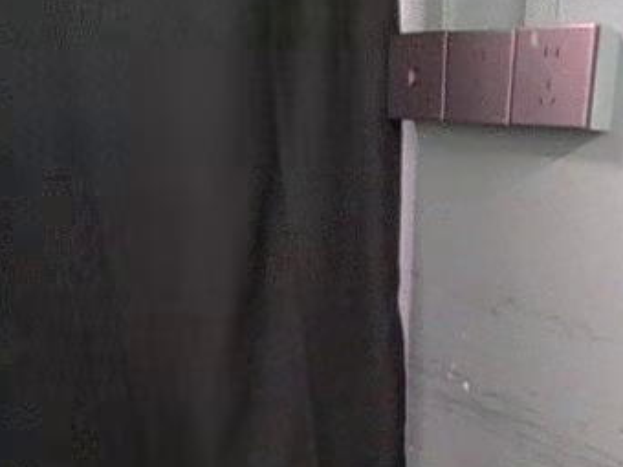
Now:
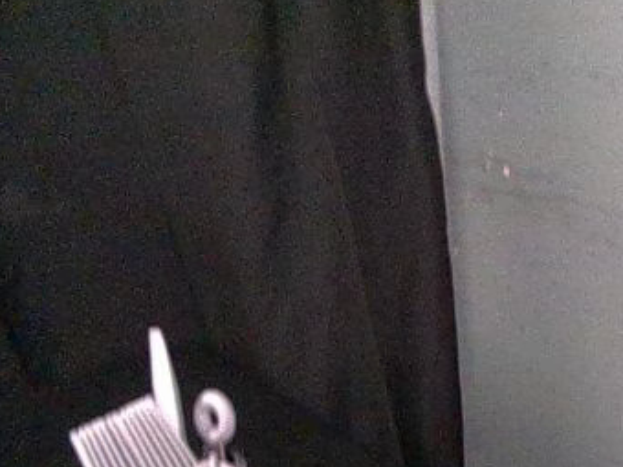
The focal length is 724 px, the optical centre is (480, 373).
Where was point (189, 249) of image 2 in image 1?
[150, 434]
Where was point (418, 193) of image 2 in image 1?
[381, 396]
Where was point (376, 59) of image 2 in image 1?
[354, 275]
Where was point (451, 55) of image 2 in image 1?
[424, 276]
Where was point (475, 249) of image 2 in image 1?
[430, 450]
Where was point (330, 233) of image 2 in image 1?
[292, 425]
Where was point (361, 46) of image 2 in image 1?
[342, 263]
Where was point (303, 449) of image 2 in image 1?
out of view
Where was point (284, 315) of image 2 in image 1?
out of view
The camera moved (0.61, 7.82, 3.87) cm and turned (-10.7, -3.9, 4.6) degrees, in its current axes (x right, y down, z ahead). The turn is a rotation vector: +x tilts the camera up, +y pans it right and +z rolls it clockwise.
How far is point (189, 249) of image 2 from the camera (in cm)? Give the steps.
Match in image 1: (150, 434)
Lens distortion: small
Without the rotation = (150, 434) rotated by (10.7, 3.9, -4.6) degrees = (209, 322)
Disparity in y = 322 - 249 = 73 px
Pixels from centre = 322 - 373 = -51 px
Depth = (focal length × move down - pixels from centre × move ahead) / disparity = (724 × 7.82 - (-51) × 3.87) / 73 = (5661.68 - (-197.37)) / 73 = 5859.05 / 73 = 80.3 cm
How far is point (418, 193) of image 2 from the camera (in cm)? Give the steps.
Match in image 1: (381, 396)
Lens distortion: small
Without the rotation = (381, 396) rotated by (10.7, 3.9, -4.6) degrees = (427, 266)
Disparity in y = 266 - 193 = 73 px
Pixels from centre = 266 - 373 = -107 px
Depth = (focal length × move down - pixels from centre × move ahead) / disparity = (724 × 7.82 - (-107) × 3.87) / 73 = (5661.68 - (-414.09)) / 73 = 6075.77 / 73 = 83.2 cm
